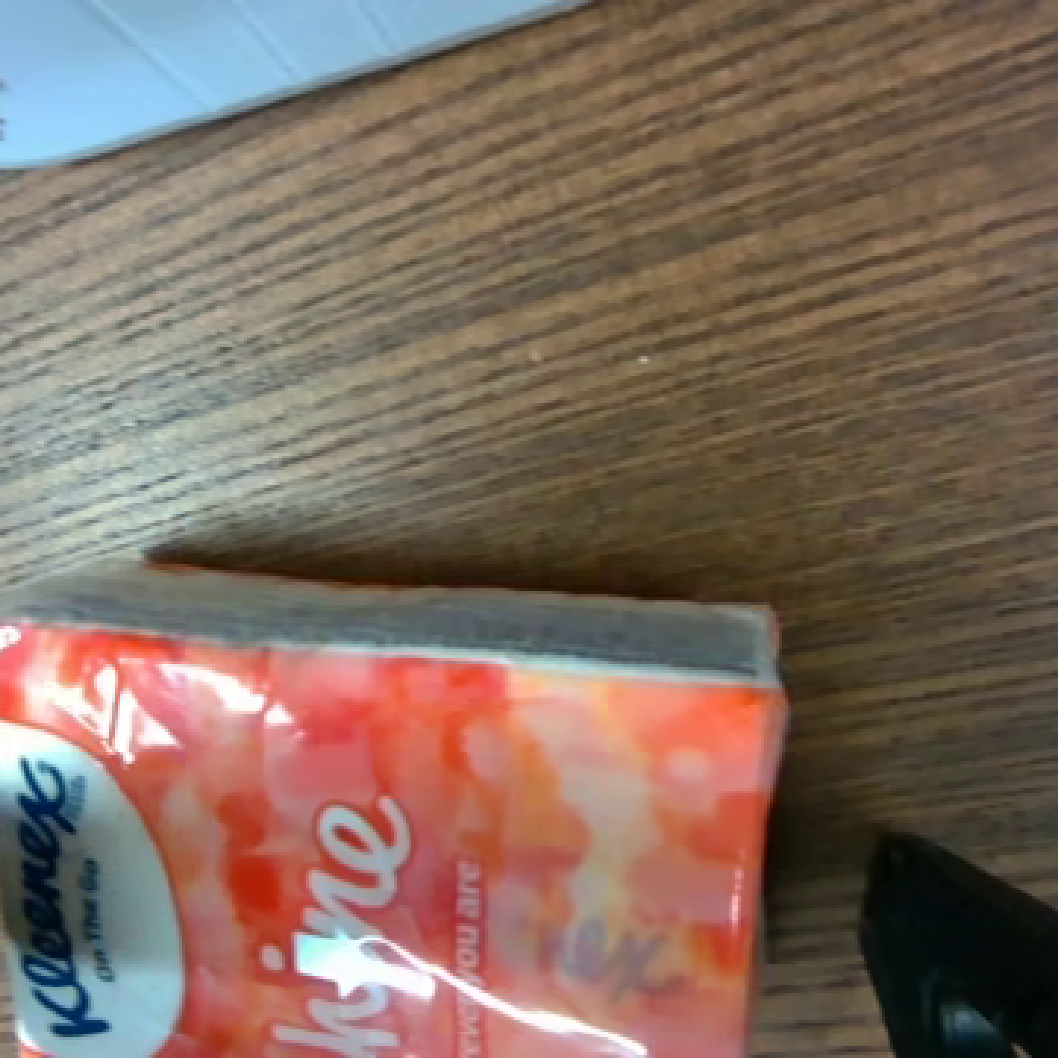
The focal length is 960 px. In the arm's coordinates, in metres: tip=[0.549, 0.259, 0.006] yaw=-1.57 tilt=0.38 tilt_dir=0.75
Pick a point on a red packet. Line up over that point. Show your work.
Red packet: at (377, 806)
Where the gripper would land: (408, 876)
Error right in the picture ≈ 0.000 m
Error up in the picture ≈ 0.012 m
Picture right, in the arm's axes = (cos(yaw), sin(yaw)) = (cos(-1.57), sin(-1.57)) = (0.001, -1.000)
Picture up, in the arm's axes = (-sin(yaw), cos(yaw)) = (1.000, 0.001)
Move = error right * picture right + error up * picture up = 0.000 * (0.001, -1.000) + 0.012 * (1.000, 0.001) = (0.012, 0.000) m
Target = tip + move = (0.549, 0.259) + (0.012, 0.000) = (0.561, 0.259) m
Distance to move = sqrt(0.012^2 + 0.000^2) = 0.012 m
Already lined up (within 0.02 m)? 0.012 < 0.02, so yes
